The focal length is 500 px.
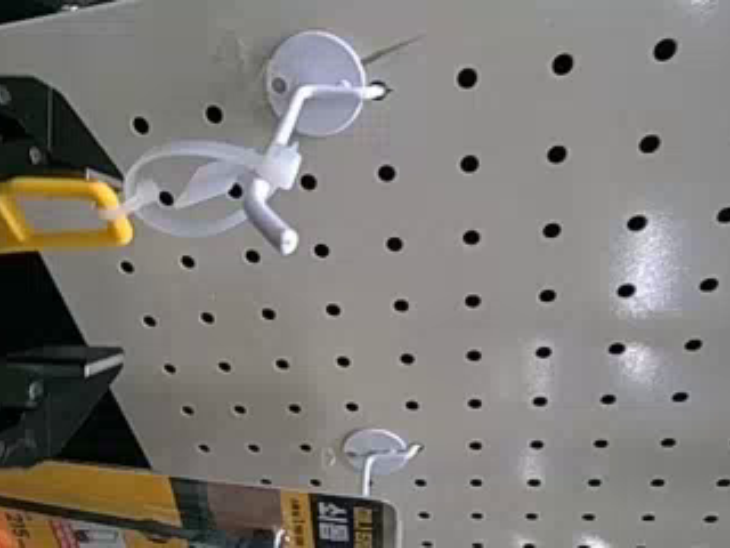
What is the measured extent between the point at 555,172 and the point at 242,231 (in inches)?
4.63

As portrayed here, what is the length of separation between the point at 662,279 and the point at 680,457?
0.342 ft

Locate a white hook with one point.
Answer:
(299, 108)

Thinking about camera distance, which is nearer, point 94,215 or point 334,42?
point 334,42

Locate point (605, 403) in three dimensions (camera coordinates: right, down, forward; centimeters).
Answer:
(10.7, 5.8, 23.0)

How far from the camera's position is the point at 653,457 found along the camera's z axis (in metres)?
0.245

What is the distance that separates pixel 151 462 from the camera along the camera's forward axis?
27.9cm

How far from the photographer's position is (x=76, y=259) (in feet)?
0.680

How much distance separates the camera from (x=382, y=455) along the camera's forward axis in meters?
0.254

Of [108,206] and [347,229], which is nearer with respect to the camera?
[108,206]

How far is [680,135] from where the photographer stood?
0.167 m

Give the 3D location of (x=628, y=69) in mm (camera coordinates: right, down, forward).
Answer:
(81, -63, 158)

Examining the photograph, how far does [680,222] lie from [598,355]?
6.3 centimetres

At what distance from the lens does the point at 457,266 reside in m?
0.197

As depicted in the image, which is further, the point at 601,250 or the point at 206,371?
the point at 206,371

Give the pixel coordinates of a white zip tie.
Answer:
[185, 190]

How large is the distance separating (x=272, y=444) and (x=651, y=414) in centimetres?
18.3

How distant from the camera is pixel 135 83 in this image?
16.7 cm

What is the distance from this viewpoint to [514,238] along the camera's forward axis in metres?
0.190
